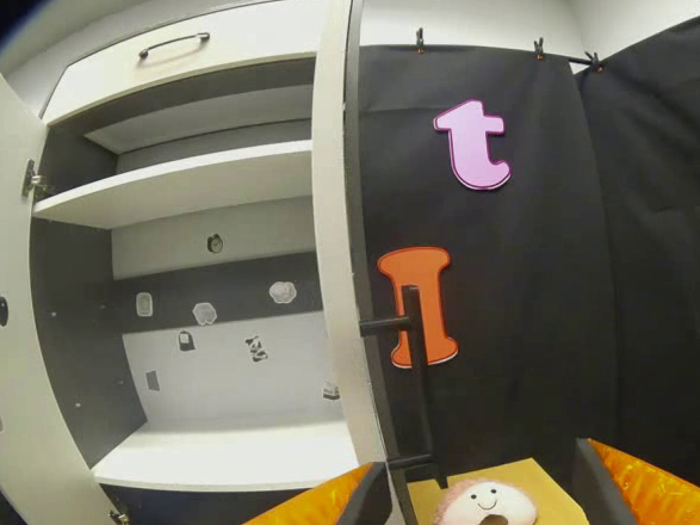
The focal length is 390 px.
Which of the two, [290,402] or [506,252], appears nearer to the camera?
[290,402]

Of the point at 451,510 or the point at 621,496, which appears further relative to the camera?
the point at 451,510

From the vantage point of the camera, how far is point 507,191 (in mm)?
964

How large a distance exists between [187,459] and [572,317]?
40.06 inches

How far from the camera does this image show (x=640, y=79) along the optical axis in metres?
0.785

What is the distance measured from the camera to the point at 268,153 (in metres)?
0.438

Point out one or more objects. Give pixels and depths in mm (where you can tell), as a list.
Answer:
- plush toy (484, 512): 554 mm
- shoe cabinet (180, 184)

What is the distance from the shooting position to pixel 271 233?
73.2cm

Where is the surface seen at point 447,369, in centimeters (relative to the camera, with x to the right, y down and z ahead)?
(24.6, 31.5, 93.4)

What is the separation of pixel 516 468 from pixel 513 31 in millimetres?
1669

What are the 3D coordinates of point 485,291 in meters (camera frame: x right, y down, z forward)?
(0.350, 0.085, 0.944)

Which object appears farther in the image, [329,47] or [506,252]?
[506,252]

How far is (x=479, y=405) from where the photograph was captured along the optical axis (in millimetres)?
925

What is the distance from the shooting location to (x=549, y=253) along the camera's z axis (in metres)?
0.948

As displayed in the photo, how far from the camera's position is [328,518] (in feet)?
0.304

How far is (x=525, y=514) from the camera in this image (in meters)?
0.557

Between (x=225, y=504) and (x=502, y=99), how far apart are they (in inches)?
52.71

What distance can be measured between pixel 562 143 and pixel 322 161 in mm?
1077
